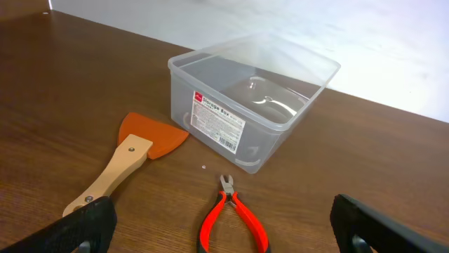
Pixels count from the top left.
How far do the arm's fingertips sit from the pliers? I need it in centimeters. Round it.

Close to 19 cm.

